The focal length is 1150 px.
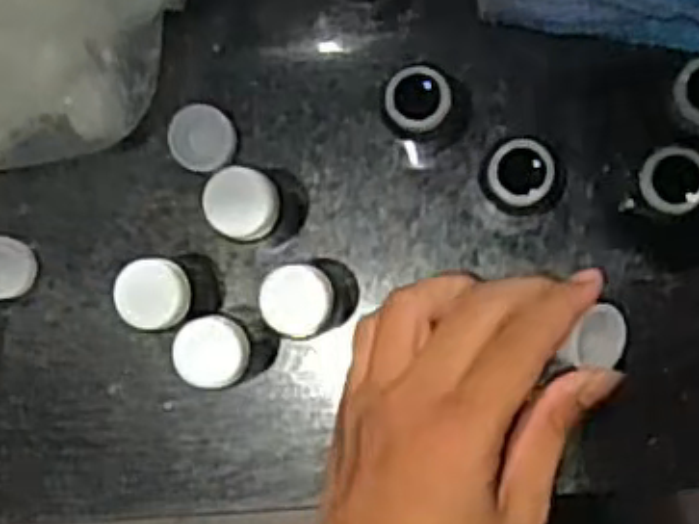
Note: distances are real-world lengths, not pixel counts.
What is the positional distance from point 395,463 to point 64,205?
17.7 centimetres

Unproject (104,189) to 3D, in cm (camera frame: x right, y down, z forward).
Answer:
(-9.9, -2.9, 46.2)

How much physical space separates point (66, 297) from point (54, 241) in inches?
0.93

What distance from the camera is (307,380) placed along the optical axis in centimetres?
46.1

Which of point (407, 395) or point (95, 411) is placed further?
point (95, 411)

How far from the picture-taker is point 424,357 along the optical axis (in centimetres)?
40.8

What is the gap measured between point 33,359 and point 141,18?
0.483ft

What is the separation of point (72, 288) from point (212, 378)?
0.096 metres

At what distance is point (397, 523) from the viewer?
0.388 metres

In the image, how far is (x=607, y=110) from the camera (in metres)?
0.448

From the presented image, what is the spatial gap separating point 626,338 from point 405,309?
0.279 feet

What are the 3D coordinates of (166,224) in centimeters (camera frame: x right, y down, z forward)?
(-7.4, -1.5, 46.3)

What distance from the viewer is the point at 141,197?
1.515ft

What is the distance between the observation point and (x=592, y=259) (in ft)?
1.473

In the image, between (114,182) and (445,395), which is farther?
(114,182)

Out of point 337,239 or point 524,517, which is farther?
point 337,239

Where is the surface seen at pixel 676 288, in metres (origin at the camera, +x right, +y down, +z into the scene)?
(0.126, 0.010, 0.447)

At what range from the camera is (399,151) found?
1.504ft

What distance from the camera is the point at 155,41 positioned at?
1.448 feet

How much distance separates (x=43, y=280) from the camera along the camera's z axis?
0.470 metres

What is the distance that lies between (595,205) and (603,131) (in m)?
0.028
